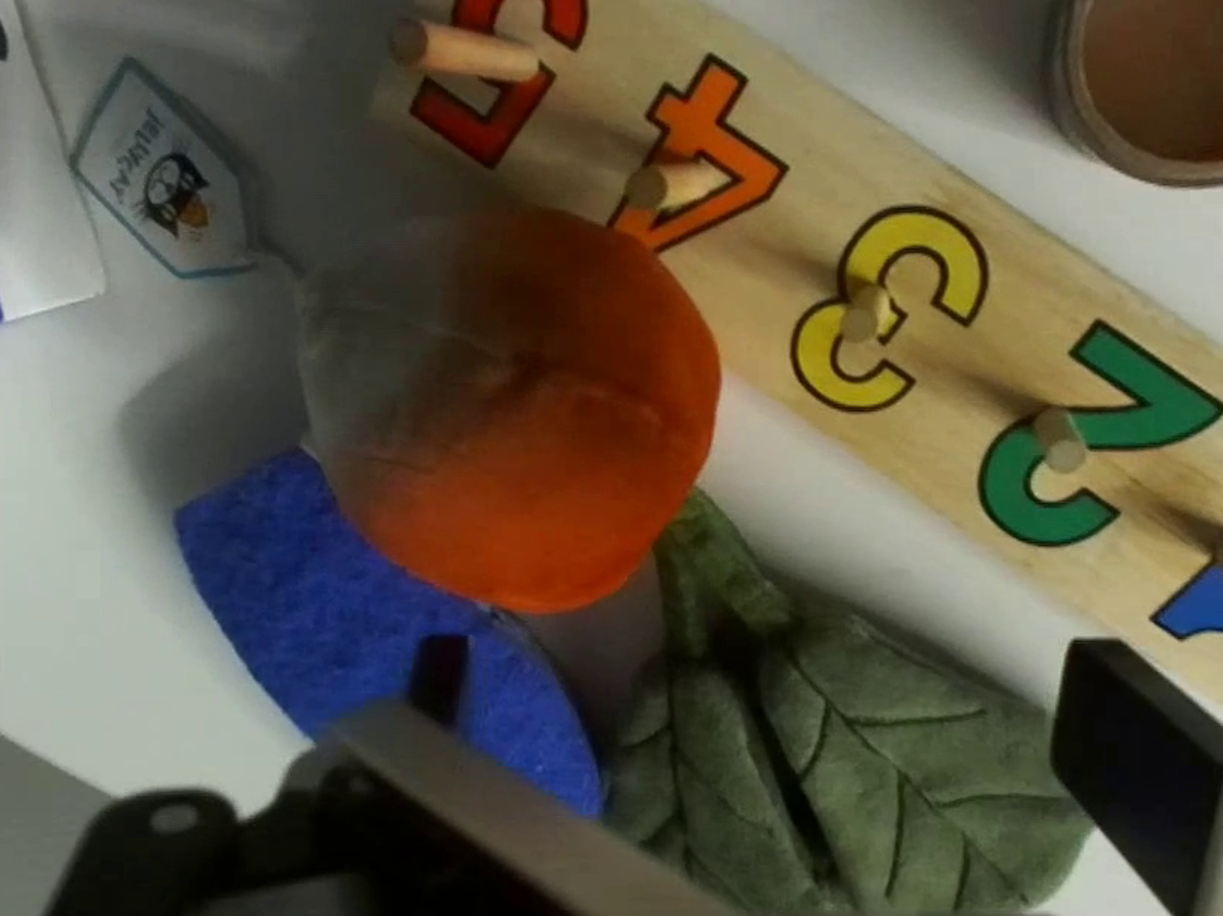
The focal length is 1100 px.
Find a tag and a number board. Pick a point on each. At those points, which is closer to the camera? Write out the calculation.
Tag: at (166, 180), depth ≈ 25.5 cm
Number board: at (928, 328), depth ≈ 21.1 cm
Depths: 21.1 < 25.5
Answer: number board
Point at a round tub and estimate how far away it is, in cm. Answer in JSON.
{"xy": [1222, 57], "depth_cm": 18.4}
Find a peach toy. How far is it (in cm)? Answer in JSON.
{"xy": [524, 418], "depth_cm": 18.2}
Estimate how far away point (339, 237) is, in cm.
25.1
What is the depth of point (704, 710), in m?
0.244
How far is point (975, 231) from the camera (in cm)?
20.3
